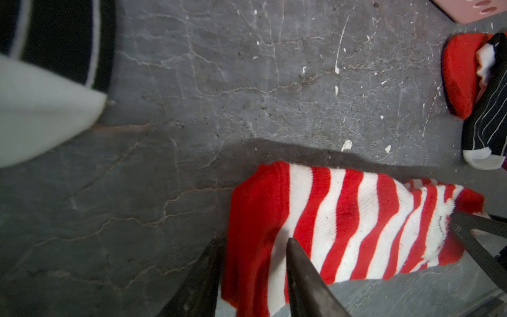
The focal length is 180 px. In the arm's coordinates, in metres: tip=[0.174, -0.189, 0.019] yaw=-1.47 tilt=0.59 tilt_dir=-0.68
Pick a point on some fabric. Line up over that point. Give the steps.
Fabric: at (367, 225)
Spot straight below the gripper: (253, 251)
Gap right in the image ≈ 0.075 m
Gap up in the image ≈ 0.004 m
Image right, in the arm's axes = (cos(yaw), sin(yaw)) = (cos(-1.47), sin(-1.47)) = (0.101, -0.995)
Image up, in the arm's axes = (-sin(yaw), cos(yaw)) = (0.995, 0.101)
Move = gap right × image right + gap up × image up = 0.075 × (0.101, -0.995) + 0.004 × (0.995, 0.101) = (0.012, -0.074) m
New position = tip + move = (0.174, -0.189) + (0.012, -0.074) = (0.186, -0.263) m
Length of the move = √(0.012² + (-0.074)²) = 0.075 m
Lined up before moving (within 0.02 m)? 0.075 ≥ 0.02, so no
